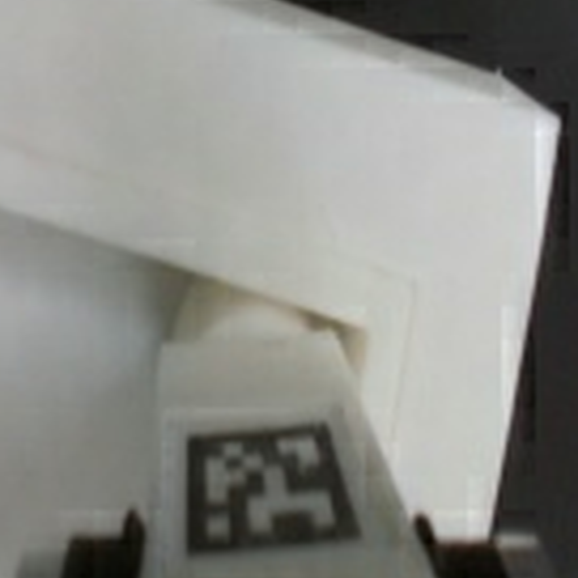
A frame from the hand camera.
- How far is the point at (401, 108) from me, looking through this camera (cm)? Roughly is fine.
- 11 centimetres
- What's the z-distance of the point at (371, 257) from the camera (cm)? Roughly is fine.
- 12 centimetres
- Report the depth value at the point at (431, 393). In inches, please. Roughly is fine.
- 5 inches
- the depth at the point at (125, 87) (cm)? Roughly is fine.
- 11 centimetres
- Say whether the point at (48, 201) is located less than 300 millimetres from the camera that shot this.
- yes
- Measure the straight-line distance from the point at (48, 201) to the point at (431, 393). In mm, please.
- 70 millimetres
